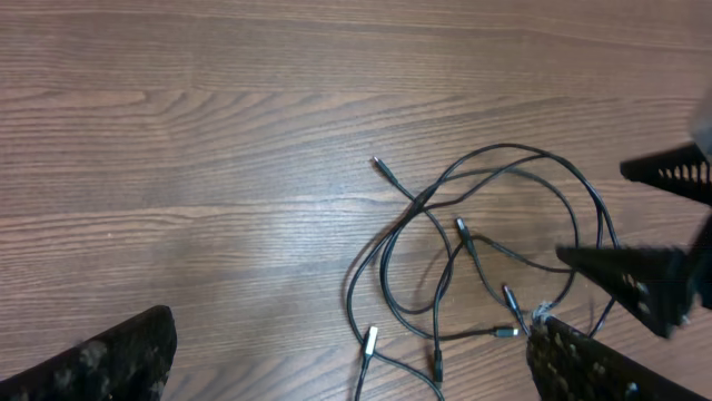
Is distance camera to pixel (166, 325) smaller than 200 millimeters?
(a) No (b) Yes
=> b
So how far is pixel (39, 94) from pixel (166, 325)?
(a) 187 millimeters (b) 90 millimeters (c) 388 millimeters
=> c
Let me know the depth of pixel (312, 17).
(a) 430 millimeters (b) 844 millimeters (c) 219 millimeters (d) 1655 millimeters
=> a
